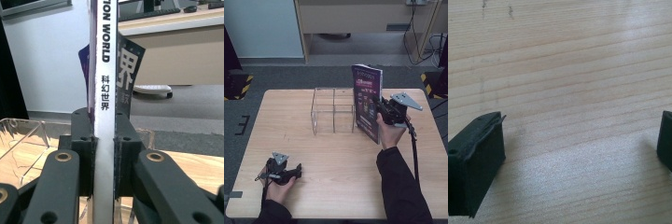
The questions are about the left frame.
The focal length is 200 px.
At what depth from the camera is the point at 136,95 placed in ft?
6.71

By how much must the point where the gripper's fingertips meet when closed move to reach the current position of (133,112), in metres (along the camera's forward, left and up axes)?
(1.656, -0.178, 0.003)

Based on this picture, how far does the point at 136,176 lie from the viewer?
0.08 metres

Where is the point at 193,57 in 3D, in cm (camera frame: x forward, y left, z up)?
(129.1, -47.5, 32.4)

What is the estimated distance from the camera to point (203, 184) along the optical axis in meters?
0.34

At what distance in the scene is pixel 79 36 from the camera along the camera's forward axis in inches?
55.53

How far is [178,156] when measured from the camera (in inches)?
15.89

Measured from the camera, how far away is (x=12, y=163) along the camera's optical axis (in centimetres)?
24.6

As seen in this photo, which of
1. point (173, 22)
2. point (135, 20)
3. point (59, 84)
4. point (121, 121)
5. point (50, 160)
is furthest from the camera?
point (59, 84)

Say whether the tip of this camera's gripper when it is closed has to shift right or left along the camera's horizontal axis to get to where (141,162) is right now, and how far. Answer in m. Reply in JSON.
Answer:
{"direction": "right", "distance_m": 0.020}

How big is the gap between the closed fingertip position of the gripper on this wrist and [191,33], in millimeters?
1288

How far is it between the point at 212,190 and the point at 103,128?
1.035ft

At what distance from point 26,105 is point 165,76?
1.25 m

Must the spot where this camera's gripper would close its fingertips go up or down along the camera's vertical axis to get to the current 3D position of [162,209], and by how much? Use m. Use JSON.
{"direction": "down", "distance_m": 0.020}

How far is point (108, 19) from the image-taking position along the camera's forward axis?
8.0cm

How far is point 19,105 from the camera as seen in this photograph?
1618 millimetres

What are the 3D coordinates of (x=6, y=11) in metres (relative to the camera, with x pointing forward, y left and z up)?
(1.428, 0.802, 0.767)

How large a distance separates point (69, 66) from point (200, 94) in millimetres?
1172

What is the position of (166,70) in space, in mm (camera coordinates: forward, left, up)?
(1369, -341, 266)

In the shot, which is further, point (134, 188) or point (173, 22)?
point (173, 22)

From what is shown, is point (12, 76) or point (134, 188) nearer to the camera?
point (134, 188)

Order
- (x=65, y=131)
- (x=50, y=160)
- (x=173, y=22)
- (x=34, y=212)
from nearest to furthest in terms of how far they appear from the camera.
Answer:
(x=34, y=212), (x=50, y=160), (x=65, y=131), (x=173, y=22)

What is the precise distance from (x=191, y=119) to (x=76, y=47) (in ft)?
3.26

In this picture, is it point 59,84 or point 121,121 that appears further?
point 59,84

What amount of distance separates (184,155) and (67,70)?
1.32 metres

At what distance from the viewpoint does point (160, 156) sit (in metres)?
0.08

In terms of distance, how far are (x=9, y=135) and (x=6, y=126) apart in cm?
1.7
